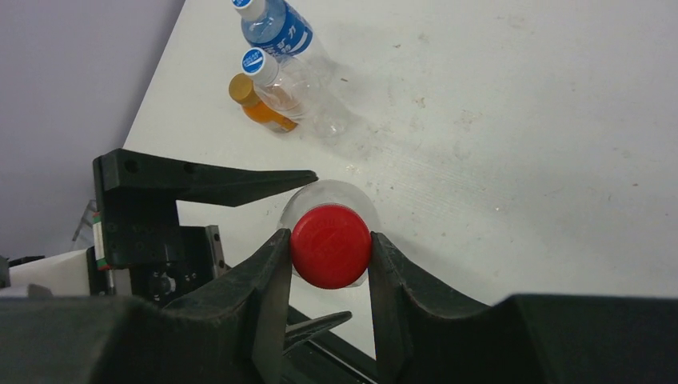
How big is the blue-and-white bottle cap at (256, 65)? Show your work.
Real size ≈ 3.8 cm
Opposite edges: (243, 56), (275, 78)
Apparent size = √((275 - 243)² + (78 - 56)²) = 39 px
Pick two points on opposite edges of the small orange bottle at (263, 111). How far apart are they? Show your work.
Real size ≈ 11.4 cm
Opposite edges: (231, 80), (285, 132)
Apparent size = √((285 - 231)² + (132 - 80)²) = 75 px
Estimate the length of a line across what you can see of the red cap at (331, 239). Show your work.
Real size ≈ 3.2 cm
Opposite edges: (331, 205), (331, 288)
Apparent size = 288 - 205 = 83 px
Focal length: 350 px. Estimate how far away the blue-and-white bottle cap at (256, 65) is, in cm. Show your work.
Distance = focal length · real size / apparent size = 350 · 3.8 / 39 = 34.1 cm
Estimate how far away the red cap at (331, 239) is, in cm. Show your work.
Distance = focal length · real size / apparent size = 350 · 3.2 / 83 = 13.5 cm
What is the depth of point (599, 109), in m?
0.414
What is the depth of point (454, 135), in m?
0.471
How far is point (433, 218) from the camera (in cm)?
46.7
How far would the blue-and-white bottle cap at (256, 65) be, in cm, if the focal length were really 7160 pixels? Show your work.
Distance = focal length · real size / apparent size = 7160 · 3.8 / 39 = 697.6 cm
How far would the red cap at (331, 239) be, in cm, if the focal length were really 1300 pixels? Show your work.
Distance = focal length · real size / apparent size = 1300 · 3.2 / 83 = 50.1 cm
